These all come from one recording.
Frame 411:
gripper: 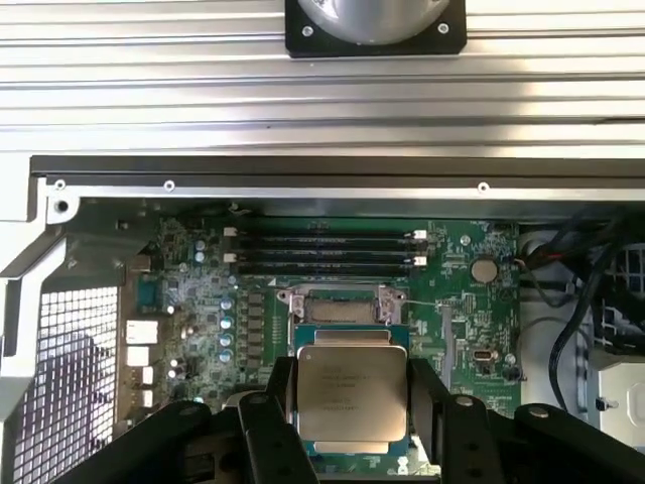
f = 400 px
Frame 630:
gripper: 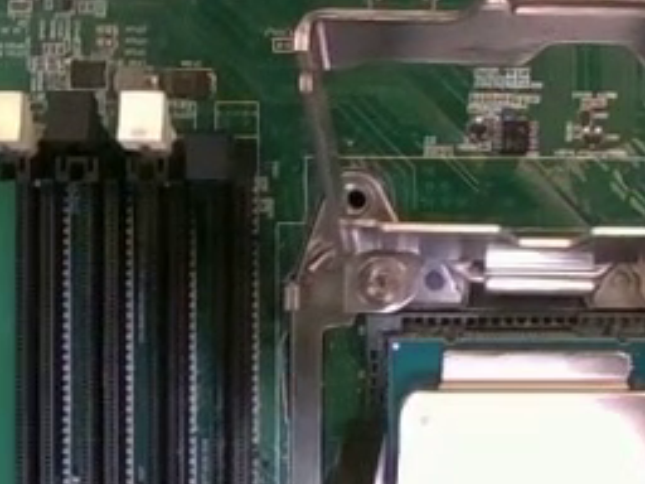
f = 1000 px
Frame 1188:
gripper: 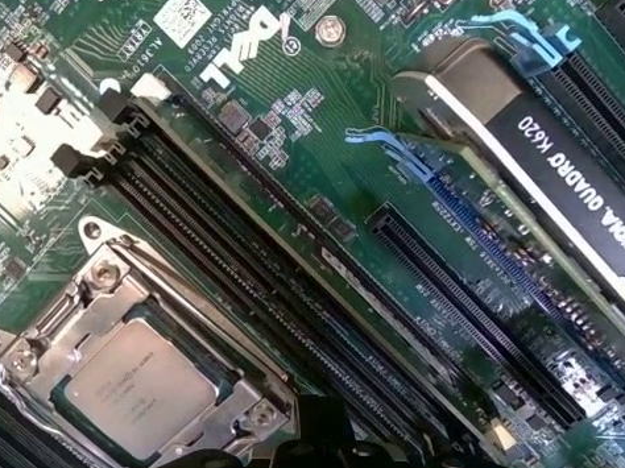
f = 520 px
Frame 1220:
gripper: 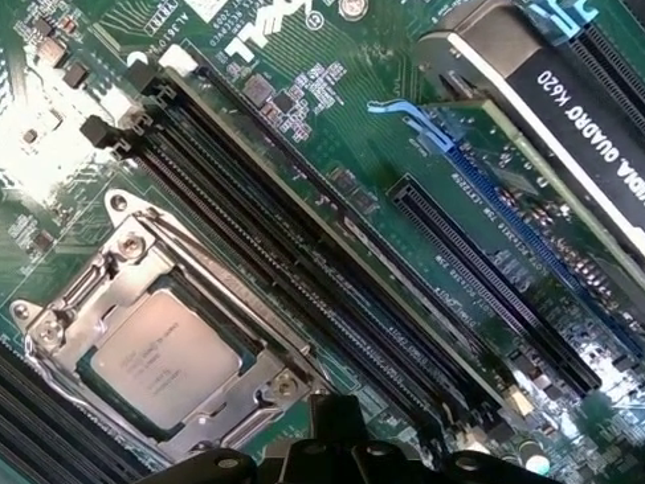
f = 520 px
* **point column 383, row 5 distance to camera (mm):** 149
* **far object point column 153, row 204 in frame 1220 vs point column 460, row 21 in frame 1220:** point column 153, row 204 in frame 1220
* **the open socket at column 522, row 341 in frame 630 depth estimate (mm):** 156
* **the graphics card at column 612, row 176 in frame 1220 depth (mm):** 90
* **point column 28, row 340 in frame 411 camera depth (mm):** 189
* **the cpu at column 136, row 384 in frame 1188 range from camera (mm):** 166
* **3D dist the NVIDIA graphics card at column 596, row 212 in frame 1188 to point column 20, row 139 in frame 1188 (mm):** 155
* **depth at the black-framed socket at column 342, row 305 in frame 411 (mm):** 318
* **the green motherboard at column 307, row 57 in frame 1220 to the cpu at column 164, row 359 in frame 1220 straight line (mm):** 107
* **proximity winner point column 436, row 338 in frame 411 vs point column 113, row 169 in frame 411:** point column 113, row 169 in frame 411
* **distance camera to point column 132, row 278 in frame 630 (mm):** 165
